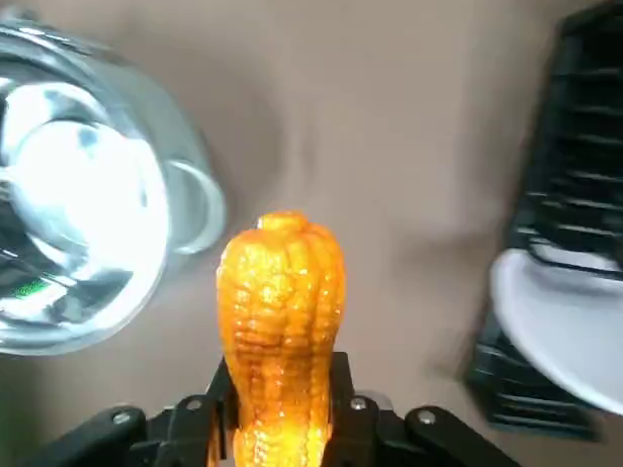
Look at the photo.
Input: Okay, the spot at pixel (x=449, y=441) versus the spot at pixel (x=213, y=54): which one's closer to the camera?
Output: spot at pixel (x=449, y=441)
Input: Work out which of the spot at pixel (x=243, y=255) and the spot at pixel (x=558, y=263) is closer to the camera.
Output: spot at pixel (x=243, y=255)
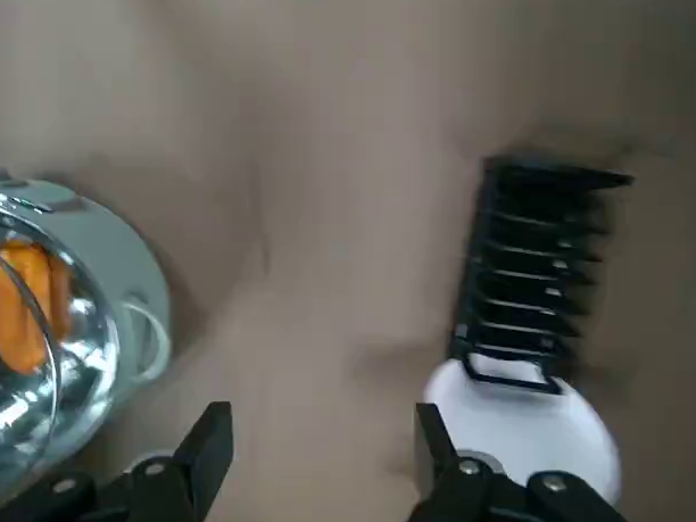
Input: Work out which of the spot at pixel (x=297, y=429) and the spot at pixel (x=516, y=471) is closer to the camera.
Output: spot at pixel (x=516, y=471)
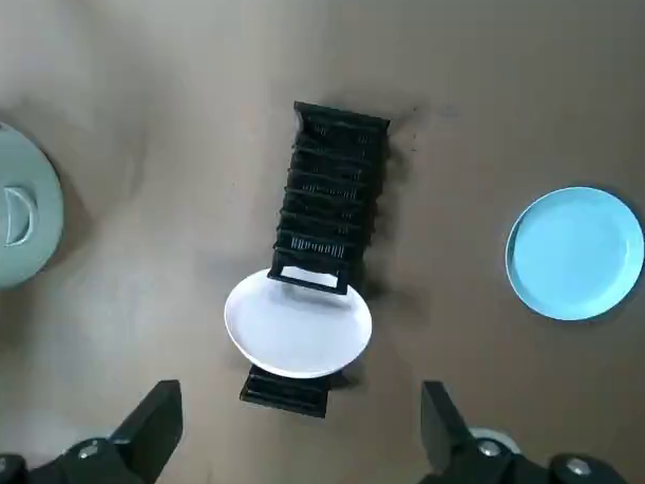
Input: Work out which of the spot at pixel (x=115, y=131) and the spot at pixel (x=373, y=123) is closer to the camera.
Output: spot at pixel (x=373, y=123)
